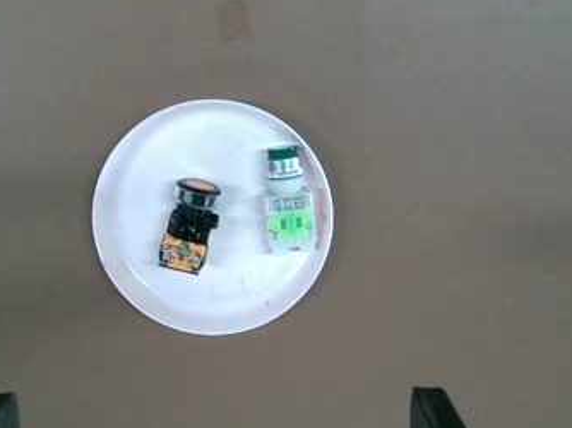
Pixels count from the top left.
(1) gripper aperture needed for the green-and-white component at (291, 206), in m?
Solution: 0.034
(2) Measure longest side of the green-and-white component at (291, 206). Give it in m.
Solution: 0.081
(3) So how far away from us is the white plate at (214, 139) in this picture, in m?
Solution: 0.516
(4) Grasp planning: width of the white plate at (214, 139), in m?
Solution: 0.185
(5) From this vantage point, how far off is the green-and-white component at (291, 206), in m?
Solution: 0.495
